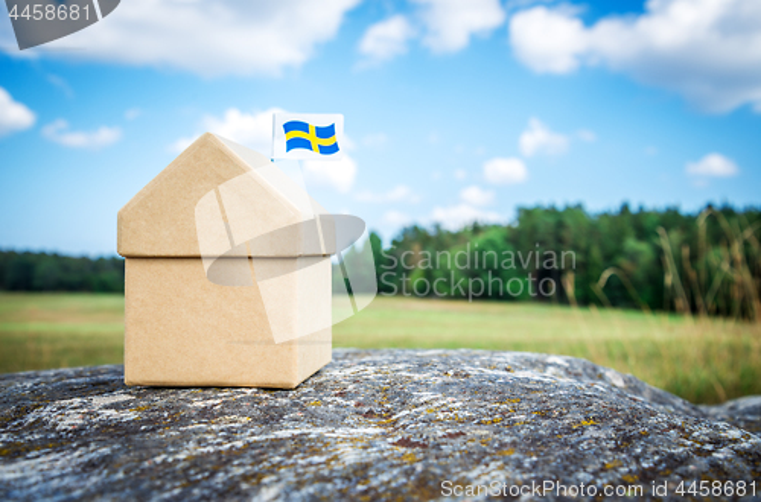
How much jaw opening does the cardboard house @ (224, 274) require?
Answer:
To grasp the cardboard house @ (224, 274), the gripper must open about 7.6 cm.
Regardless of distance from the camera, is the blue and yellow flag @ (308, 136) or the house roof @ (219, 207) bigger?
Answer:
Looking at the blue and yellow flag @ (308, 136) and the house roof @ (219, 207), the one that is larger in reality is the house roof.
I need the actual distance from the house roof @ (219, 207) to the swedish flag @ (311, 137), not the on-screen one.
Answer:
The house roof @ (219, 207) and the swedish flag @ (311, 137) are 6.7 cm apart.
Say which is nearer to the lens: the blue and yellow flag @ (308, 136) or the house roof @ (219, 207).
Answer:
Comparing how far the blue and yellow flag @ (308, 136) and the house roof @ (219, 207) are from the camera, the nearer is the house roof.
